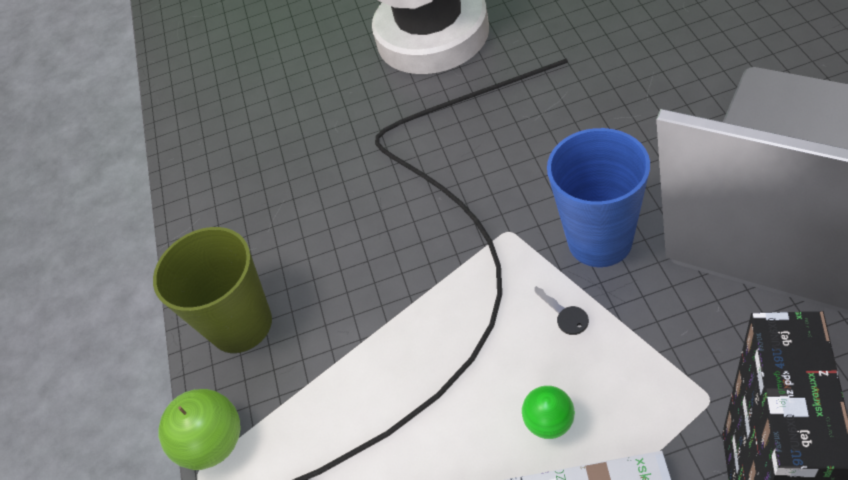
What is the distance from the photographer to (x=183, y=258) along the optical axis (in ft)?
2.352

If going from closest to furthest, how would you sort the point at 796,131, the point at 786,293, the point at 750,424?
the point at 750,424 < the point at 786,293 < the point at 796,131

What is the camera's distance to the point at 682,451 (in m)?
0.617

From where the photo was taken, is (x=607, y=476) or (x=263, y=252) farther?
(x=263, y=252)

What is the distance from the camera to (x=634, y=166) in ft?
2.242

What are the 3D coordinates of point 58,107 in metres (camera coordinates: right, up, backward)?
(-1.033, 0.374, -2.370)

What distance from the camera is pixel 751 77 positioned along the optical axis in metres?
0.807

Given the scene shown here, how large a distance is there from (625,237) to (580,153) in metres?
0.079

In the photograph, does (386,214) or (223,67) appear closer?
(386,214)

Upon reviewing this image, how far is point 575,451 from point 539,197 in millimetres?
250

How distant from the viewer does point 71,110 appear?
235.1 cm

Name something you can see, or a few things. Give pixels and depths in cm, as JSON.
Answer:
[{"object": "ball", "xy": [548, 412], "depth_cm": 61.3}]

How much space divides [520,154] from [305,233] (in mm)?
222

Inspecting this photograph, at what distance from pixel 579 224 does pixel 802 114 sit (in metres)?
0.263

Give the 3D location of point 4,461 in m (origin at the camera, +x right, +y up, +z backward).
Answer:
(-0.855, -0.452, -1.709)

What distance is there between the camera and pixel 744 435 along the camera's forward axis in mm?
524

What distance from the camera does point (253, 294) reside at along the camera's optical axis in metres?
0.697

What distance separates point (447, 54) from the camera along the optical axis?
88.8 cm
